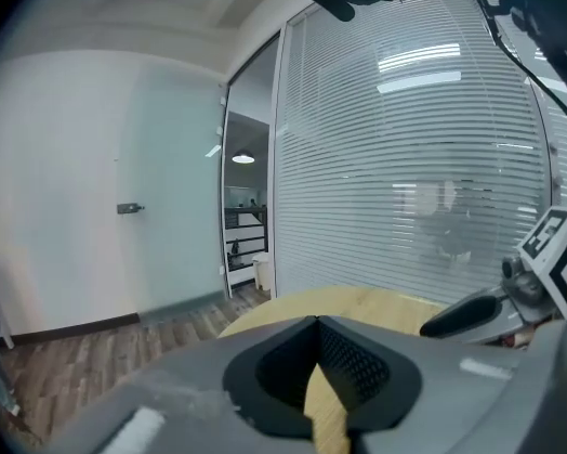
Estimate how far from the lens the spot at pixel <234, 108> is. Report lengths in cm. -> 148.8
How far off is the table @ <372, 299> from whoever took this picture? Report lengths in cm. -> 42.8
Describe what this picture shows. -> A wide-angle view from a gripper camera shows a light wooden table in an office-like room with glass walls, horizontal blinds, an open doorway and a wood-look floor.
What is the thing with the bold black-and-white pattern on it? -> It looks like a square marker panel attached to a piece of grey and black equipment.
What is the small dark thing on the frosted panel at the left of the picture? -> A door handle or lock
